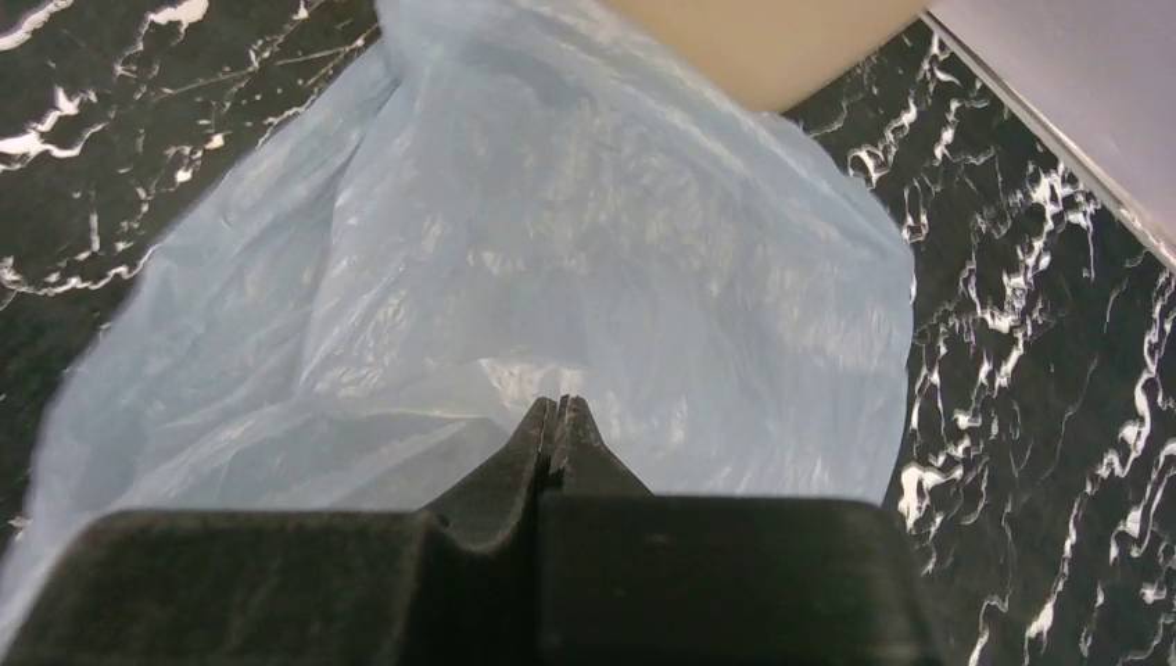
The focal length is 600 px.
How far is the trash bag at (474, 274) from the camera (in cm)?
31.8
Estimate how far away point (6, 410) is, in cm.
25.0
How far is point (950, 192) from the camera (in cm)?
41.6
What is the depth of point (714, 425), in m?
0.325
